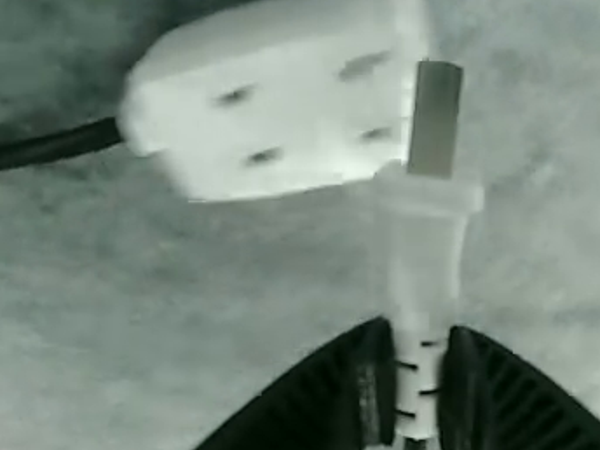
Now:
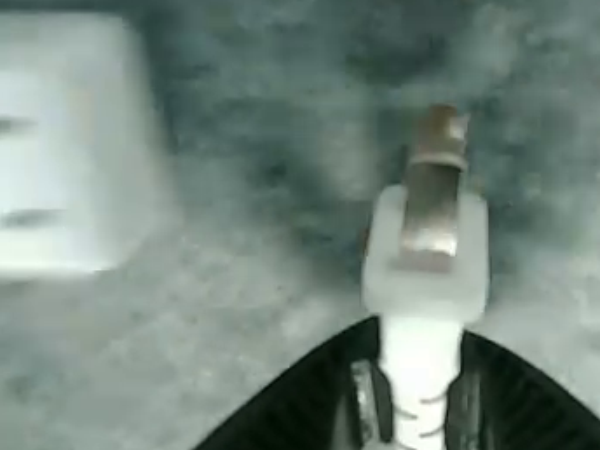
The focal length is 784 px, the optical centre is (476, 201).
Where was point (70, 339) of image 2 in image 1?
[355, 226]
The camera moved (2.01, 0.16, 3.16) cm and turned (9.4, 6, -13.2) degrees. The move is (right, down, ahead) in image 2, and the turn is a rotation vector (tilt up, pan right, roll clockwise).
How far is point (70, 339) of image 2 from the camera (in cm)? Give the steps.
Match in image 1: (355, 226)
Lens distortion: small
With the camera's turn undone = (355, 226) rotated by (-9.4, -6, 13.2) degrees = (249, 318)
Parallax in x = 249 - 70 = 179 px
Pixels from centre = 249 - 476 = -227 px
Depth = (focal length · move right - pixels from centre · move ahead) / parallax = (784 · 2.01 - (-227) · 3.16) / 179 = (1575.84 - (-717.32)) / 179 = 2293.16 / 179 = 12.8 cm
